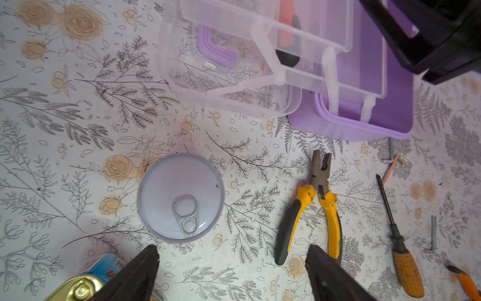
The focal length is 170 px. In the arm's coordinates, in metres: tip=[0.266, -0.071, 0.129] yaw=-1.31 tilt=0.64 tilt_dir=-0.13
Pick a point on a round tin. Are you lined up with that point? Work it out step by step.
Round tin: pixel (181, 198)
Spot straight below the gripper: (212, 225)
Error right in the picture ~ -0.029 m
Error up in the picture ~ 0.024 m
Picture right, in the arm's axes = (cos(yaw), sin(yaw)) = (cos(-1.31), sin(-1.31)) = (0.258, -0.966)
Picture up, in the arm's axes = (-sin(yaw), cos(yaw)) = (0.966, 0.258)
Move = error right * picture right + error up * picture up = -0.029 * (0.258, -0.966) + 0.024 * (0.966, 0.258) = (0.016, 0.034) m
Target = tip + move = (0.266, -0.071) + (0.016, 0.034) = (0.282, -0.037) m
Length of the move = sqrt(0.016**2 + 0.034**2) = 0.038 m
Lined up (within 0.02 m)? 0.038 >= 0.02, so no
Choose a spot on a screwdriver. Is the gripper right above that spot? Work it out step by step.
Screwdriver: pixel (398, 239)
Spot straight below the gripper: (212, 225)
Error right in the picture ~ 0.322 m
Error up in the picture ~ -0.055 m
Picture right, in the arm's axes = (cos(yaw), sin(yaw)) = (cos(-1.31), sin(-1.31)) = (0.258, -0.966)
Picture up, in the arm's axes = (-sin(yaw), cos(yaw)) = (0.966, 0.258)
Move = error right * picture right + error up * picture up = 0.322 * (0.258, -0.966) + (-0.055) * (0.966, 0.258) = (0.030, -0.325) m
Target = tip + move = (0.266, -0.071) + (0.030, -0.325) = (0.296, -0.396) m
Length of the move = sqrt(0.030**2 + (-0.325)**2) = 0.326 m
Lined up (within 0.02 m)? 0.326 >= 0.02, so no
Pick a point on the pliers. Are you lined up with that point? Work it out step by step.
Pliers: pixel (306, 194)
Spot straight below the gripper: (212, 225)
Error right in the picture ~ 0.137 m
Error up in the picture ~ 0.020 m
Picture right, in the arm's axes = (cos(yaw), sin(yaw)) = (cos(-1.31), sin(-1.31)) = (0.258, -0.966)
Picture up, in the arm's axes = (-sin(yaw), cos(yaw)) = (0.966, 0.258)
Move = error right * picture right + error up * picture up = 0.137 * (0.258, -0.966) + 0.020 * (0.966, 0.258) = (0.055, -0.127) m
Target = tip + move = (0.266, -0.071) + (0.055, -0.127) = (0.321, -0.198) m
Length of the move = sqrt(0.055**2 + (-0.127)**2) = 0.138 m
Lined up (within 0.02 m)? 0.138 >= 0.02, so no
